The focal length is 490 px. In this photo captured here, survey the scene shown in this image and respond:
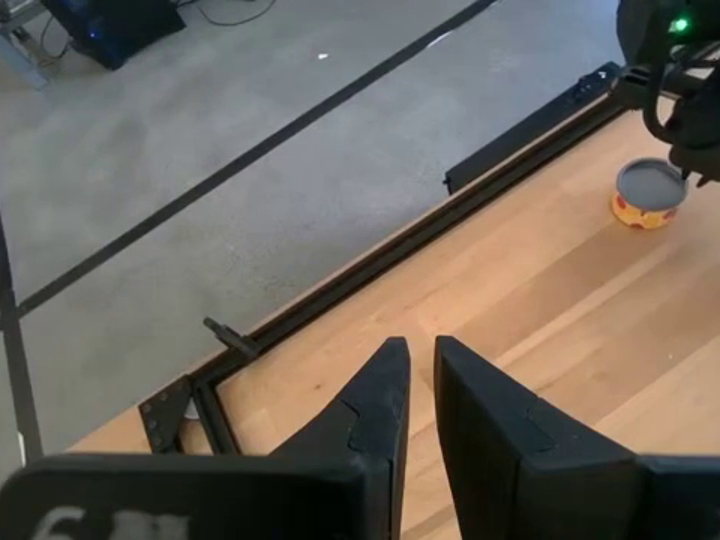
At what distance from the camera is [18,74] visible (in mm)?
2790

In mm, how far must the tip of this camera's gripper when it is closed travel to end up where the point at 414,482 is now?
367

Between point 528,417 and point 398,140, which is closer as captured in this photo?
point 528,417

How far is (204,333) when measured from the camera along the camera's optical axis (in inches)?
63.14

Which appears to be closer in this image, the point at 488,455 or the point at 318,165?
the point at 488,455

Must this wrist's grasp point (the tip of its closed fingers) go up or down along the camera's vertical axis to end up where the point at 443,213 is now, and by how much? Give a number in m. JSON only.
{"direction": "up", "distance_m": 0.082}

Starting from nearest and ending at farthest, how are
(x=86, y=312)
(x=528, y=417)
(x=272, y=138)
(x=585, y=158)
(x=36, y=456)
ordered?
1. (x=528, y=417)
2. (x=585, y=158)
3. (x=36, y=456)
4. (x=86, y=312)
5. (x=272, y=138)

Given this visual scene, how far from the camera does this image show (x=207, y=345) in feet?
5.18

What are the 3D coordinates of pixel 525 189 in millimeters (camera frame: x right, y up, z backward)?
(185, 89, -537)

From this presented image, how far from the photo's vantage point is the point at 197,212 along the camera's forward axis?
1.89 metres

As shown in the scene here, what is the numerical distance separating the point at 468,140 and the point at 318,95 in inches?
27.38

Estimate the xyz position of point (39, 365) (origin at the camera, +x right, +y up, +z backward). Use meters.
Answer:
(-1.139, -0.339, -1.734)

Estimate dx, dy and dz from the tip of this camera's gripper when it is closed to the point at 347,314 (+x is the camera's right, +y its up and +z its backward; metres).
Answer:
(-0.026, -0.028, -0.417)

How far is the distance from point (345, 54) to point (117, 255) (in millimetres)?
1255

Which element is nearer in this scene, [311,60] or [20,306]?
[20,306]

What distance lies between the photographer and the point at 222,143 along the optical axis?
6.687ft

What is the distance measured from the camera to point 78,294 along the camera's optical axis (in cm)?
184.8

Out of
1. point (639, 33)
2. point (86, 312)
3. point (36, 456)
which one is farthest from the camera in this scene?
point (86, 312)

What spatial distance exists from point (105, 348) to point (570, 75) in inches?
74.97

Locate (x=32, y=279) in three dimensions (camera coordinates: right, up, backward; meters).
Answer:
(-1.314, -0.039, -1.960)

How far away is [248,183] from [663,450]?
5.624 feet

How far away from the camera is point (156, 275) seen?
5.856ft

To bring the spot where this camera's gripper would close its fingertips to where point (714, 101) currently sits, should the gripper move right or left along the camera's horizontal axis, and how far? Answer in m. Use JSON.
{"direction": "right", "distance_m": 0.243}

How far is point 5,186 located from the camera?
231.8 centimetres

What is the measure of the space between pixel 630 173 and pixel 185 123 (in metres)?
2.07

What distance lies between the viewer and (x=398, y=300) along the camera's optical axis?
51.8cm

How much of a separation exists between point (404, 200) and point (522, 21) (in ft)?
3.10
